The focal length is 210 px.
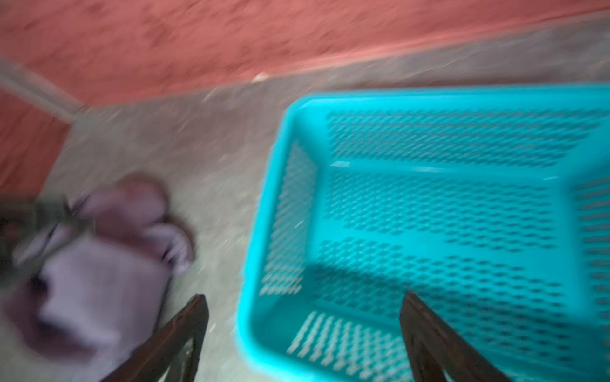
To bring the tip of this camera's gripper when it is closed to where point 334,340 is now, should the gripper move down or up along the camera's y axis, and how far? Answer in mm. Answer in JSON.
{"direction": "down", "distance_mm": 97}

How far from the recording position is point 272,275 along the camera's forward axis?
0.776 feet

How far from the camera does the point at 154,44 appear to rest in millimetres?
420

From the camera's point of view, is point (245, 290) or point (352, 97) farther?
point (352, 97)

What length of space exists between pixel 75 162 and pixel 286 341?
0.66 metres

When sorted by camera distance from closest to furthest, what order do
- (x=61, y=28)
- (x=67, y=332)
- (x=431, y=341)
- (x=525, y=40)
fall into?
(x=431, y=341) < (x=67, y=332) < (x=525, y=40) < (x=61, y=28)

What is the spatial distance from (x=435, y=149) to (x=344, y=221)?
147 millimetres

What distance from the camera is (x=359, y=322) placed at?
10.03 inches

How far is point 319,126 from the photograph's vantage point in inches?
11.47

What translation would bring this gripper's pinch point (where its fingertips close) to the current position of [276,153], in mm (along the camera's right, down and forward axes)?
(-30, -88, 164)

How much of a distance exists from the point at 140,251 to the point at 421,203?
42.1 cm

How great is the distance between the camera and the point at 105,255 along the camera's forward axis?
0.964 feet

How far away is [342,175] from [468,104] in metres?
0.17

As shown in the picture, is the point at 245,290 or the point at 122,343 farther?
the point at 122,343

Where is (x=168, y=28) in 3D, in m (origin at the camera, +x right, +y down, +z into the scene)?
(-0.242, -0.269, 0.389)

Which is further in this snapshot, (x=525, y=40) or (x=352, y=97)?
(x=525, y=40)

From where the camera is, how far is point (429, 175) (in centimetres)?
29.7

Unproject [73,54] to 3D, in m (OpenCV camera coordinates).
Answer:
(-0.488, -0.264, 0.456)

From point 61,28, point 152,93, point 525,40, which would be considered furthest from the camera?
point 152,93

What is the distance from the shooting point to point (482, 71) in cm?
32.4

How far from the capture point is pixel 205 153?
16.68 inches

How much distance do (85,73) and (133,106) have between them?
0.361 ft

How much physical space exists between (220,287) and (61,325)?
182mm

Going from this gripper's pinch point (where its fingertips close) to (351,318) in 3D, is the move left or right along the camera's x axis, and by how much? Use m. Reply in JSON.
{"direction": "right", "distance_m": 0.061}

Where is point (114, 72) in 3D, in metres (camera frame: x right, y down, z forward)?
(-0.432, -0.247, 0.494)

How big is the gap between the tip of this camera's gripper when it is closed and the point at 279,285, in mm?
164

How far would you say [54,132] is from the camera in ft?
1.97
